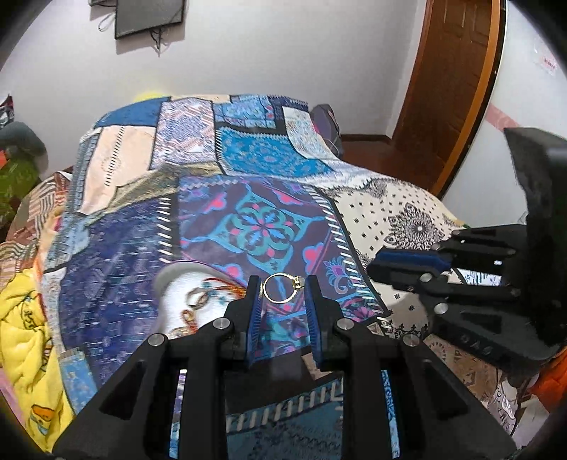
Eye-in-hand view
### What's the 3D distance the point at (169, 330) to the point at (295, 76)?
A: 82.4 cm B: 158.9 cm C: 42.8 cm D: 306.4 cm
B

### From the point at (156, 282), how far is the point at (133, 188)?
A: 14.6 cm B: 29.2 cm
B

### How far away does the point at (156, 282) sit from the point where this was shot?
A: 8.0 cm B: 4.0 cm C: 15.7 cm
C

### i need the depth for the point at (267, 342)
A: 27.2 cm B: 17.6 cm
B

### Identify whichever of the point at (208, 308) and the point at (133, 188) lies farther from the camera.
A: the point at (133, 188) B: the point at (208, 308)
A

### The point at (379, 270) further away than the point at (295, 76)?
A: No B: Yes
A

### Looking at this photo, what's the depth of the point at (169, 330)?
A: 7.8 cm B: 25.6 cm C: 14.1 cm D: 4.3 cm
C

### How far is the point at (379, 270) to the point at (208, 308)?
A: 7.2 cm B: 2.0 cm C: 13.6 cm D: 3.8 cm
C

